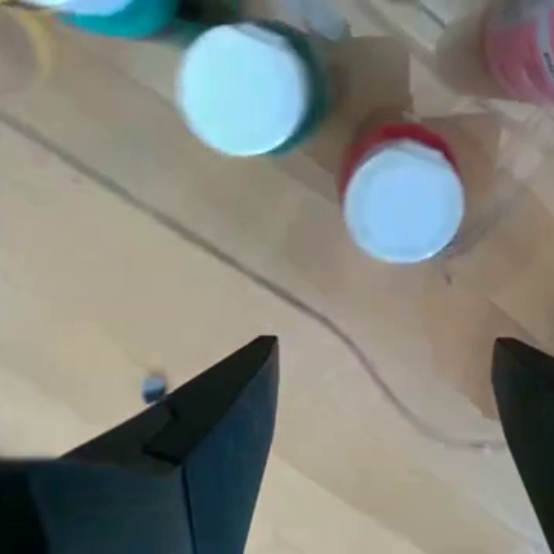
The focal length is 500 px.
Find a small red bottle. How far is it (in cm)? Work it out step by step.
Location: (403, 202)
Edge pixels: (339, 190), (463, 190)
Apparent size = 463 − 339 = 124 px
Actual size ≈ 2.8 cm
Depth = focal length × actual size ÷ apparent size = 500 × 2.8 ÷ 124 = 11.3 cm
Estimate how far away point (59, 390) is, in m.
0.26
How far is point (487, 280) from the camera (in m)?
0.23
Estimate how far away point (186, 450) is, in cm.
6.1
